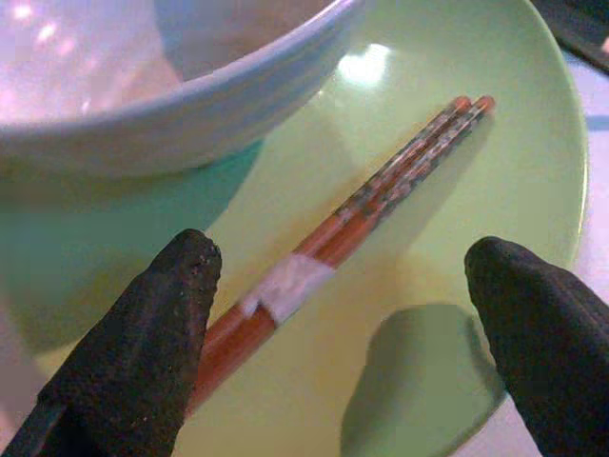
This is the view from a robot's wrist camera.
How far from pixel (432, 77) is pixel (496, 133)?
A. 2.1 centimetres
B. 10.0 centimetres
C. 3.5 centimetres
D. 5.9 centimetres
C

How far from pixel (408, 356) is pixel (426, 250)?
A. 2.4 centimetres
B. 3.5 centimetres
B

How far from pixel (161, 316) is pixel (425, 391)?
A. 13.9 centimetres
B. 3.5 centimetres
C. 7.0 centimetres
C

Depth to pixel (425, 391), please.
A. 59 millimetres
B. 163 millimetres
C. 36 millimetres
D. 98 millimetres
D

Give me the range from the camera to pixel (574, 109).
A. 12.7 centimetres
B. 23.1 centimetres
A

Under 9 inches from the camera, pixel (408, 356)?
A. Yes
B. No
A

